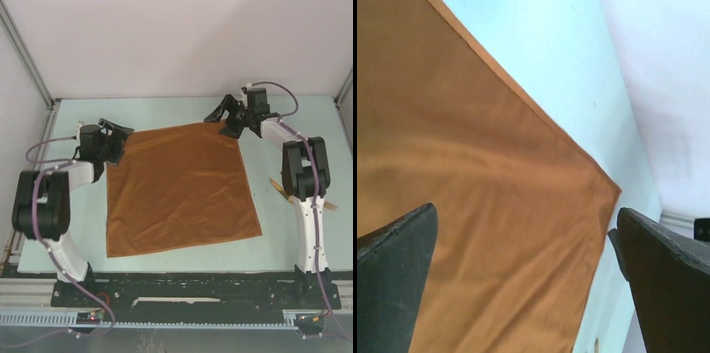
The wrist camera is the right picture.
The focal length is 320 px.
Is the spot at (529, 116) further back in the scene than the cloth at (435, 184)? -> yes
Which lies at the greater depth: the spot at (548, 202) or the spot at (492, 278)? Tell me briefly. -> I'd go with the spot at (548, 202).
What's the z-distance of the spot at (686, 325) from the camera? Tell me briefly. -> The spot at (686, 325) sits about 86 millimeters away.
